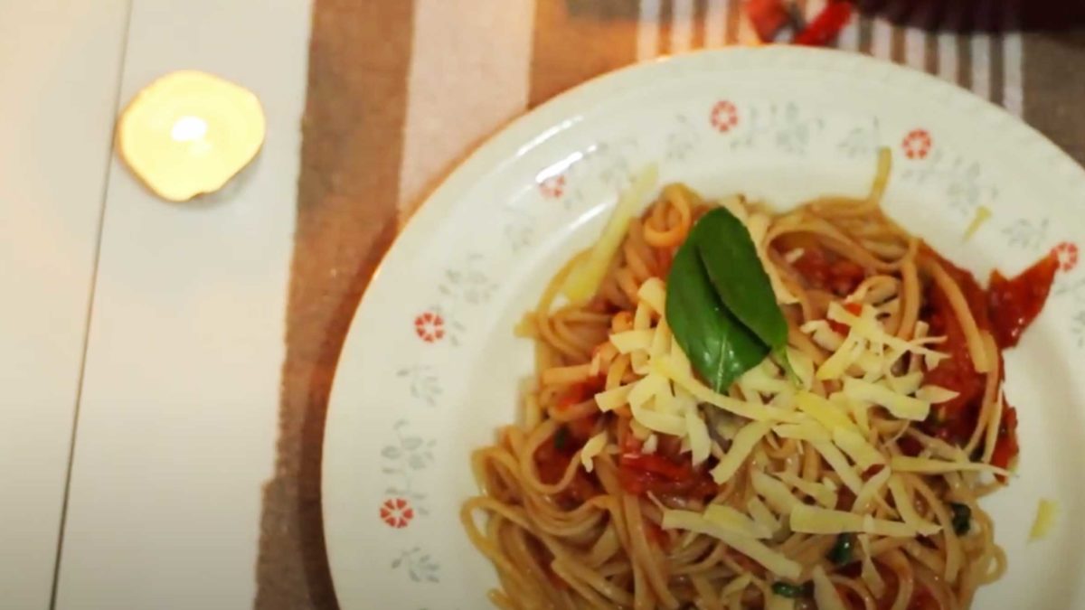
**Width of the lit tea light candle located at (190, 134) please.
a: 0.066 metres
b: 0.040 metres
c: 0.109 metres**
b: 0.040 metres

